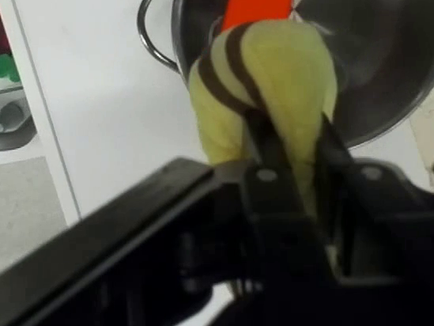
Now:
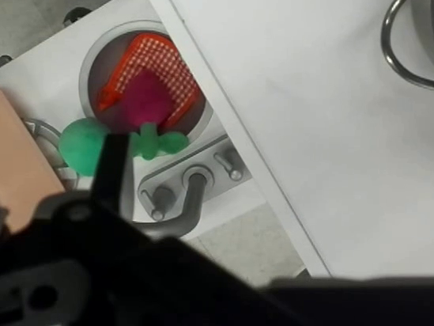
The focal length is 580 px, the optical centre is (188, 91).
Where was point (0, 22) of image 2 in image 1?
out of view
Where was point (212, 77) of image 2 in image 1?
[13, 7]
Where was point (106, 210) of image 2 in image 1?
on the gripper
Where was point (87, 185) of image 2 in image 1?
out of view
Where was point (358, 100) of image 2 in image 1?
[136, 65]
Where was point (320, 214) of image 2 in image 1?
[82, 154]
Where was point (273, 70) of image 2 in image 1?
[69, 17]
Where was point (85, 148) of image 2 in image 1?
out of view
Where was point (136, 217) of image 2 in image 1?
out of view
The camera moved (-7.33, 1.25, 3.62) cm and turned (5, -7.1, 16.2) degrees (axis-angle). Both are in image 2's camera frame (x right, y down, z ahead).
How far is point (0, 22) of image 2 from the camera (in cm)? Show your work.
In image 1: out of view, so can't triangulate
Depth by eye ~ 116.5 cm
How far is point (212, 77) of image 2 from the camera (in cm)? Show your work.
In image 1: (13, 7)
Lens distortion: small
With the camera's turn undone = (13, 7) rotated by (-5, 7.1, -16.2) degrees = (80, 100)
Shift in x = 80 - 212 = -132 px
Pixels from centre = 80 - 188 = -108 px
Depth = (focal length * move right - pixels from centre * move ahead) / shift = (580 * (-7.33) - (-108) * 3.62) / (-132) = (-4251.4 - (-390.96)) / (-132) = -3860.44 / (-132) = 29.2 cm
